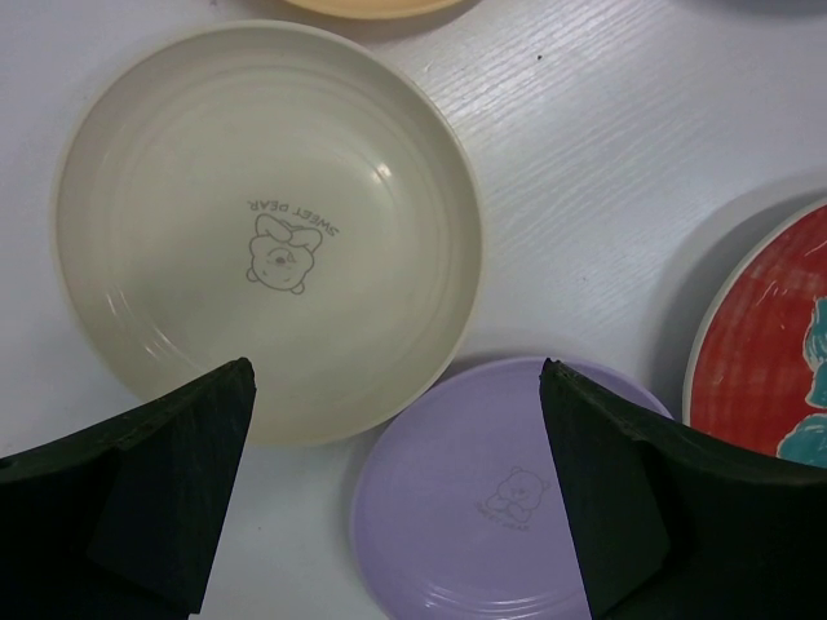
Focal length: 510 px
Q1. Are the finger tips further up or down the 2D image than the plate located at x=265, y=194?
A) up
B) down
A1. B)

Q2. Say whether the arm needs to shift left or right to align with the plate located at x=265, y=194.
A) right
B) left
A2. B)

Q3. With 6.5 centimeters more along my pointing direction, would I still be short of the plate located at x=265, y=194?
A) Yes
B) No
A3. A)

